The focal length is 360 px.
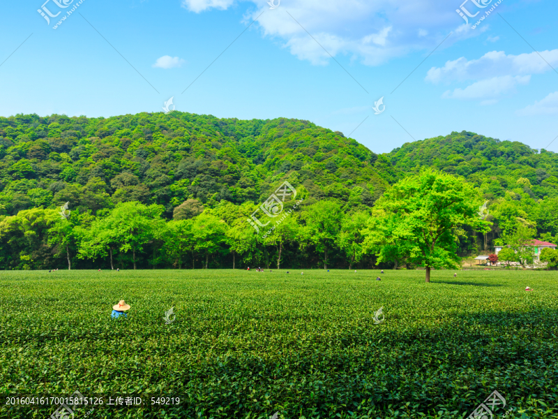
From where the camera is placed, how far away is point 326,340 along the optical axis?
11.5 metres

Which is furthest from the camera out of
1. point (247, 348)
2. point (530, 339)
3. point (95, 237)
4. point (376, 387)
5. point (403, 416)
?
point (95, 237)

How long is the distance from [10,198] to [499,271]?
98.3 m

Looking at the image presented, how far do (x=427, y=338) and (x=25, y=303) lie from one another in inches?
848

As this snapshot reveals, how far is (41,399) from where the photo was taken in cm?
684

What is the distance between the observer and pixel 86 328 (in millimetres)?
12890

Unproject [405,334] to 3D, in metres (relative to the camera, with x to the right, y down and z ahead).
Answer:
(4.39, 4.36, 12.43)

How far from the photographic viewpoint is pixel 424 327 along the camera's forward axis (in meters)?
13.5

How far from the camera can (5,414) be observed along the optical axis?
6.54 metres

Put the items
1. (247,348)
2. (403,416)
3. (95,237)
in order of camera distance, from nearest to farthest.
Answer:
(403,416) → (247,348) → (95,237)

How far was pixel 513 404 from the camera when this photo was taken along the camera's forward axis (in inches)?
288

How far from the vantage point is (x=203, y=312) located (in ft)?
57.2

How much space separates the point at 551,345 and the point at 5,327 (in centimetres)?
1840

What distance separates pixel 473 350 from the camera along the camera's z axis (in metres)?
10.6

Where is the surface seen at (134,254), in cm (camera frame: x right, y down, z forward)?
(-2866, 896, 7022)

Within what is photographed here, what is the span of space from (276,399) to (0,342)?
10.3 m

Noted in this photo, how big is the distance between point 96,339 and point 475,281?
3959 centimetres

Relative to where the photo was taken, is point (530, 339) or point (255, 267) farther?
point (255, 267)

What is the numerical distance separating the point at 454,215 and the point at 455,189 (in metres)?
2.66

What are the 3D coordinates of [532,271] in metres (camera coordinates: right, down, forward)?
(47.71, 11.67, 67.69)

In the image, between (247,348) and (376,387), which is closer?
(376,387)

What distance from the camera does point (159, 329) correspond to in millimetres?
12984

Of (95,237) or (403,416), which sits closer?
(403,416)
